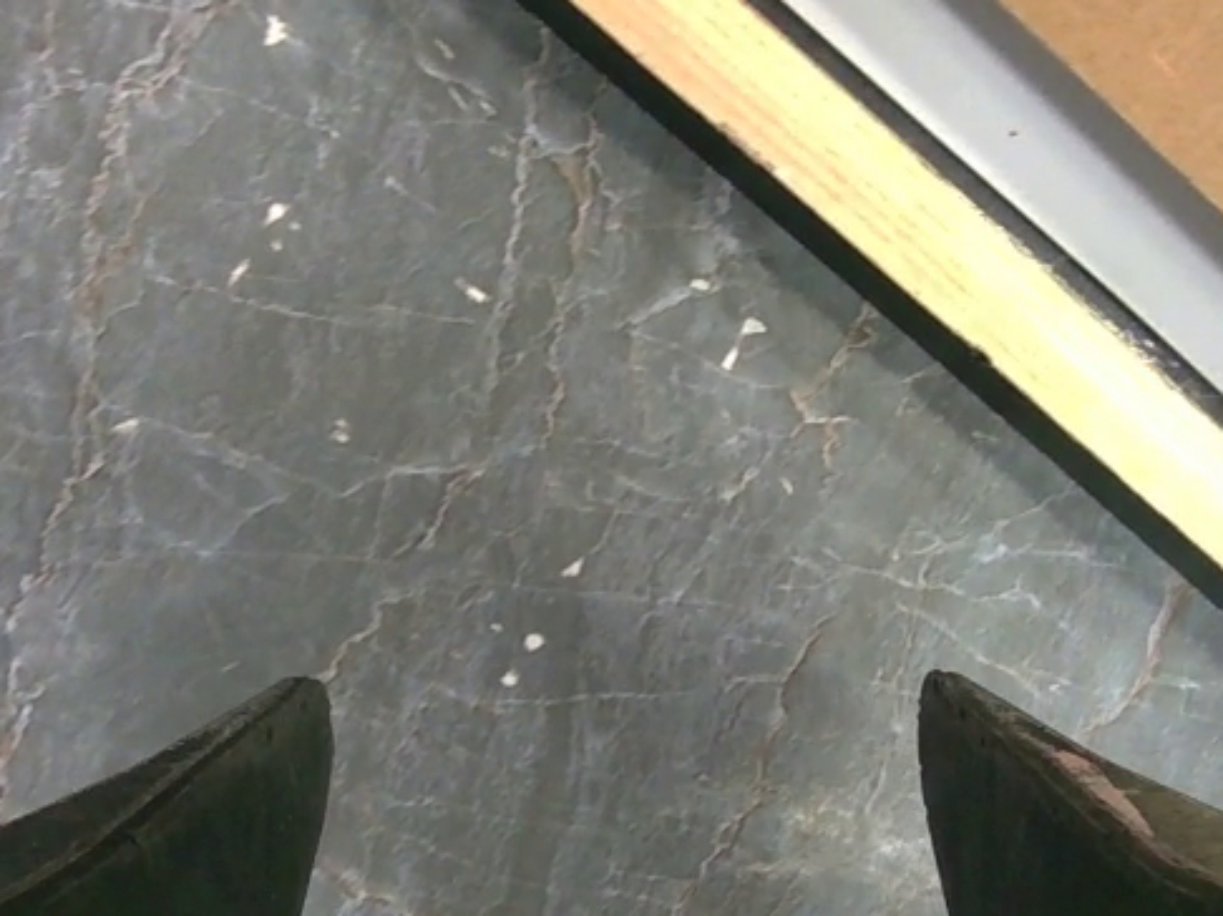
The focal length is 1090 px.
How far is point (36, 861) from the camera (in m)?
0.085
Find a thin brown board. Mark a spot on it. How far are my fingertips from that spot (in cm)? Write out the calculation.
Where the fingertips would meet: pixel (619, 703), depth: about 14.9 cm
Thin brown board: pixel (952, 288), depth: about 15.0 cm
Forward = object depth - fingertip depth = 15.0 - 14.9 = 0.1 cm
Right of the fingertips: about 4.6 cm
Down from the fingertips: about -5.7 cm
Total distance = sqrt(forward^2 + right^2 + down^2) = sqrt(0.1^2 + 4.6^2 + (-5.7)^2) = 7.3 cm
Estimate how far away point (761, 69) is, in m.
0.145
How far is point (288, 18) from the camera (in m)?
0.161
